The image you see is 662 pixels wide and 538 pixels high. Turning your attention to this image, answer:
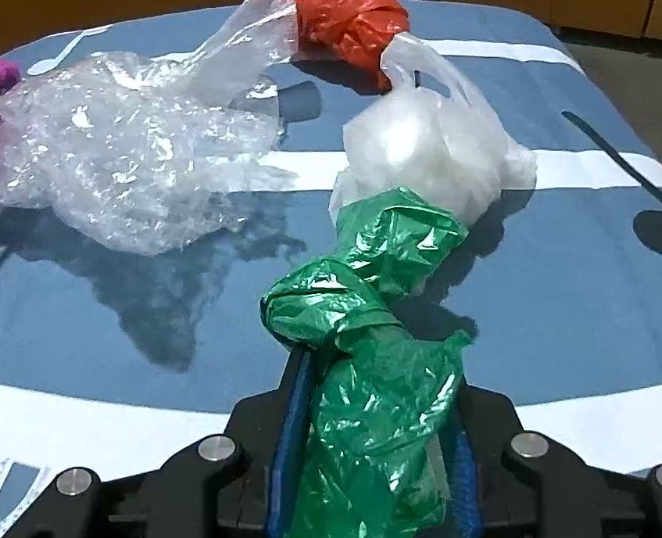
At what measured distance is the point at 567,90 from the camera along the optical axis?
10.15 inches

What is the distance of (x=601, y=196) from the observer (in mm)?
194

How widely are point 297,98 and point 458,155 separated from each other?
13.5 centimetres

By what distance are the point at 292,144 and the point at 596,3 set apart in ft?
5.390

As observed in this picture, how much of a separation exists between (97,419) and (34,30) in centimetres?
193.6

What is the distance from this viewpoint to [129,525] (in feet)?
0.225

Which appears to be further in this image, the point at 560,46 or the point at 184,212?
the point at 560,46

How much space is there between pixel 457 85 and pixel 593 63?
1555mm

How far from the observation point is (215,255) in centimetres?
18.6

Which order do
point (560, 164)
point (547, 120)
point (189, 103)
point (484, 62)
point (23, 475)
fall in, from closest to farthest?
point (23, 475) < point (189, 103) < point (560, 164) < point (547, 120) < point (484, 62)

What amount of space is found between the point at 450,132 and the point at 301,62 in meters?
0.171

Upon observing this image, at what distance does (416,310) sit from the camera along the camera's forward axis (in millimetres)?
163

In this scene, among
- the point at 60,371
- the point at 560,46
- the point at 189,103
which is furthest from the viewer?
the point at 560,46

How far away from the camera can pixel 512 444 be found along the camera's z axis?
7.6 cm

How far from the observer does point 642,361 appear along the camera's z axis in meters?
0.139

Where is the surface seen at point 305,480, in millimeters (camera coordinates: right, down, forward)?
(-6, 45, 96)

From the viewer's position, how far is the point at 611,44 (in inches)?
56.91

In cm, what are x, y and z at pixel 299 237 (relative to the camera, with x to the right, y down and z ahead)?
(-1.2, -1.2, 19.0)

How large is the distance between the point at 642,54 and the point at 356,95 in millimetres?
1783

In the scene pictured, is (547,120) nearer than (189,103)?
No

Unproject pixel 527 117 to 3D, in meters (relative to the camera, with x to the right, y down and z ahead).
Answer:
(0.106, -0.082, 0.238)

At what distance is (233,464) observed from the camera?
0.076 meters

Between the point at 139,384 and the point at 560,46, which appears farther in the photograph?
the point at 560,46
